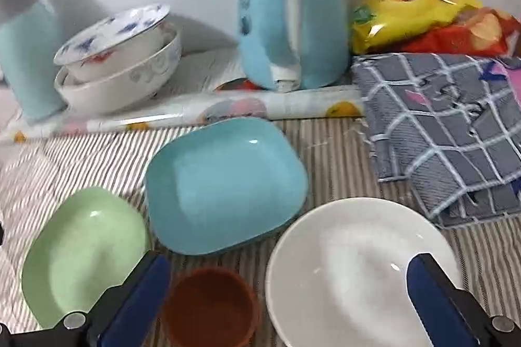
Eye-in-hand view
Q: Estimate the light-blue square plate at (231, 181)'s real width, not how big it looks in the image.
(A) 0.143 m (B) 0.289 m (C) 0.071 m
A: A
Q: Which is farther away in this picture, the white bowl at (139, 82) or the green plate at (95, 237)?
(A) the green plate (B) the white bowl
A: B
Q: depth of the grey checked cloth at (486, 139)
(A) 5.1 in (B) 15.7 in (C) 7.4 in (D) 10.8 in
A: D
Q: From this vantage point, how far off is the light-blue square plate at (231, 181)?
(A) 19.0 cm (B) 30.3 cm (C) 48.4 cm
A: B
